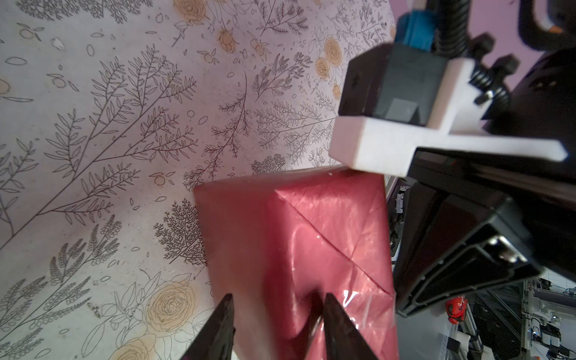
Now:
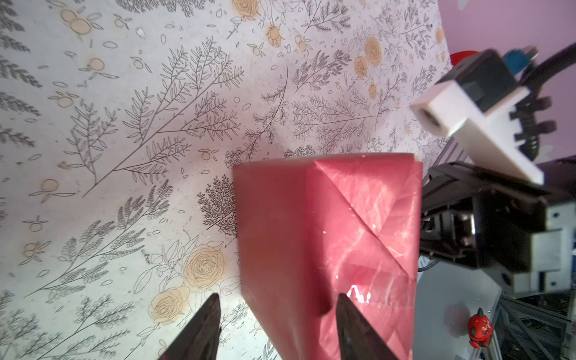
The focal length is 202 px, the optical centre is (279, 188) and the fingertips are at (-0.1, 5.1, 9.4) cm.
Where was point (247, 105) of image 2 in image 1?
[204, 118]
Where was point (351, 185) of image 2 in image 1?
[318, 210]
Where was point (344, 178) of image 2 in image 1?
[310, 203]
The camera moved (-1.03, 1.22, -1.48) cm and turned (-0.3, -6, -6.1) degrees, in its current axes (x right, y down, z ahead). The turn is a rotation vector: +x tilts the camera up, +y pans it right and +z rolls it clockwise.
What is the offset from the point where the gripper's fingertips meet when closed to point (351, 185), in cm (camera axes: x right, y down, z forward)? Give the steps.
Same point in image 1: (318, 210)
Lens distortion: small
With the camera's turn undone = (318, 210) rotated by (0.3, 6, 6.1) degrees = (338, 215)
Shift in y = 215 − 185 = 30 px
Pixels from centre = 215 − 188 = 27 px
Depth = (focal length × move down − pixels from centre × move ahead) ÷ shift = (202 × 1.22 − 27 × (-1.48)) ÷ 30 = (246.44 − (-39.96)) ÷ 30 = 286.4 ÷ 30 = 9.5 cm
Right of the camera = (x − centre x) × depth ÷ focal length = (351 − 279) × 9.5 ÷ 202 = 3.4 cm
Down from the camera = (y − centre y) × depth ÷ focal length = (185 − 188) × 9.5 ÷ 202 = -0.1 cm
Offset = (right, down, depth) − fingertips = (3.4, -0.1, 9.5) − (-0.1, 5.1, 9.4) = (3.5, -5.2, 0.1) cm
Between the fingers? no
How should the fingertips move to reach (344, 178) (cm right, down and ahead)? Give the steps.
Same point in image 1: (310, 203)
Lens distortion: small
With the camera's turn undone = (310, 203) rotated by (0.3, 6, 6.1) degrees = (330, 207)
Shift in y = 207 − 178 = 29 px
Pixels from centre = 207 − 188 = 19 px
Depth = (focal length × move down − pixels from centre × move ahead) ÷ shift = (202 × 1.22 − 19 × (-1.48)) ÷ 29 = (246.44 − (-28.12)) ÷ 29 = 274.56 ÷ 29 = 9.5 cm
Right of the camera = (x − centre x) × depth ÷ focal length = (344 − 279) × 9.5 ÷ 202 = 3.1 cm
Down from the camera = (y − centre y) × depth ÷ focal length = (178 − 188) × 9.5 ÷ 202 = -0.5 cm
Offset = (right, down, depth) − fingertips = (3.1, -0.5, 9.5) − (-0.1, 5.1, 9.4) = (3.2, -5.6, 0.1) cm
Between the fingers? no
